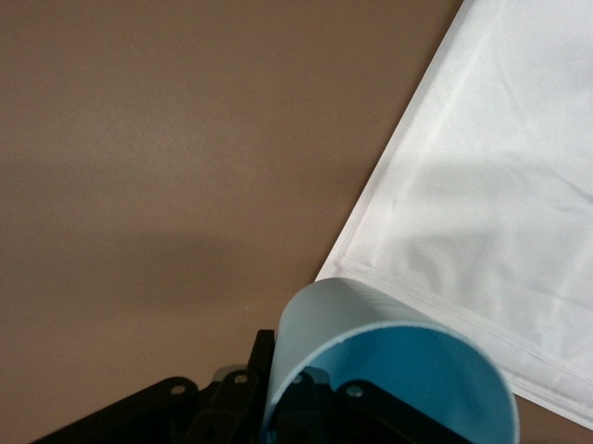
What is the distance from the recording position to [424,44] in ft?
0.96

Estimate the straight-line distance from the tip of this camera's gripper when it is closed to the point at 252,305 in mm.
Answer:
166

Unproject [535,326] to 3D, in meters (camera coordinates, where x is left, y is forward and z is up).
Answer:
(-0.220, 0.332, -0.094)

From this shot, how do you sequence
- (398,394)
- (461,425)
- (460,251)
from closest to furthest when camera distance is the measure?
(461,425), (398,394), (460,251)

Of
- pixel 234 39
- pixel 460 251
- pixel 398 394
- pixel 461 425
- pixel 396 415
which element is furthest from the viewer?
pixel 460 251

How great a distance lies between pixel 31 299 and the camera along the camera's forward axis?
0.32 metres

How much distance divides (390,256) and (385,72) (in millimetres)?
156

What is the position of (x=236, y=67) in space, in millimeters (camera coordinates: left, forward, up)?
(51, 292, 129)

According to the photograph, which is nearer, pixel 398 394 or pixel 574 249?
pixel 398 394

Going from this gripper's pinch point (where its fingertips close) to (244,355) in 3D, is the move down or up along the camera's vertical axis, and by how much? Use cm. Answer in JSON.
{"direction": "down", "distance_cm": 5.9}

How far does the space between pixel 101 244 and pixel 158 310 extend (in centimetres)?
7.7

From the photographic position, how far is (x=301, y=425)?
8.8cm

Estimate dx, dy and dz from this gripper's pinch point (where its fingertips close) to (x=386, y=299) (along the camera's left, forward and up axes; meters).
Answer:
(-0.054, 0.013, 0.026)

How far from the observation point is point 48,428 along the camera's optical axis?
34.3 centimetres

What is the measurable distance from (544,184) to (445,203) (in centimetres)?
8.9

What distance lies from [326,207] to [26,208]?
0.852 ft

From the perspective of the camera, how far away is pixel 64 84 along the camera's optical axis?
292 mm

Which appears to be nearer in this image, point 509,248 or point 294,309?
point 294,309

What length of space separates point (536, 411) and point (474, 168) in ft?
0.82

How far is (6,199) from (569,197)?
1.606ft

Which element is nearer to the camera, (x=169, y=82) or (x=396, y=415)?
(x=396, y=415)

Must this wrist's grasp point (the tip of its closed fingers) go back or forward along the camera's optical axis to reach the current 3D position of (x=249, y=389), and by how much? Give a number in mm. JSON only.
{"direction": "back", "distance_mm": 53}

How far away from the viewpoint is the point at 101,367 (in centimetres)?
33.3

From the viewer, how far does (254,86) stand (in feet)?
0.97

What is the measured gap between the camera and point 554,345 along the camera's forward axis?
1.100 feet

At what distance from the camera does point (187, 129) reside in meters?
0.30

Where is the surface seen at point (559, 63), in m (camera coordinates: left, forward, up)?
(-0.214, 0.294, 0.134)
